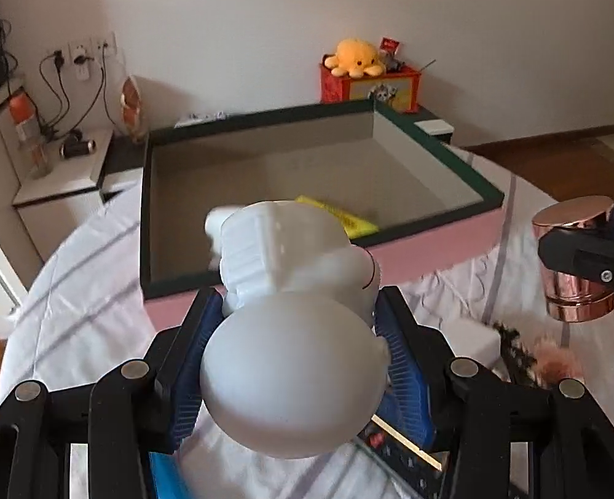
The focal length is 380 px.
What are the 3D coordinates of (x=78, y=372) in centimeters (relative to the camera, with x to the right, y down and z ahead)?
(-15.4, 9.0, 21.8)

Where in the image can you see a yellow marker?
[340,217]

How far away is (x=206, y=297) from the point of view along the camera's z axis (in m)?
0.105

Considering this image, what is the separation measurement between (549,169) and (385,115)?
1.921m

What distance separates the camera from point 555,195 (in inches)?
63.87

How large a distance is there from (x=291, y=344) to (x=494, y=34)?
1.886 m

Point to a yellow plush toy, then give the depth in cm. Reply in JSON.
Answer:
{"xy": [357, 56], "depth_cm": 111.9}

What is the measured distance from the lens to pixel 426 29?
1.310 m

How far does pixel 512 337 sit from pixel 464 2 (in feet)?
5.293

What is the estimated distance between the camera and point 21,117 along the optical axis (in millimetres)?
794

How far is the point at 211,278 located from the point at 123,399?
15.7cm

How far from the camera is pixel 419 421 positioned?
74 millimetres

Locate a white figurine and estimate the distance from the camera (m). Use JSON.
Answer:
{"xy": [292, 322], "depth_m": 0.082}

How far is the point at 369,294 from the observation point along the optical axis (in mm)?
109

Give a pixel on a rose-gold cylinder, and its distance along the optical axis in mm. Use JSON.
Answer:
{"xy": [577, 295], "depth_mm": 142}

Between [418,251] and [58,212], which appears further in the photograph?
[58,212]

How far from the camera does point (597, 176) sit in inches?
69.53

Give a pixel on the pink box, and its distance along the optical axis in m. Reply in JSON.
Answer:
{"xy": [427, 252], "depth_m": 0.274}

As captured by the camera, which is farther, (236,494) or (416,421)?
(236,494)

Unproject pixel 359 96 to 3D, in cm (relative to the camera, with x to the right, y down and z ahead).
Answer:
(18.2, -51.3, 119.7)

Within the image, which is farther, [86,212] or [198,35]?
[198,35]

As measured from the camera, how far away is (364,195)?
0.370 metres
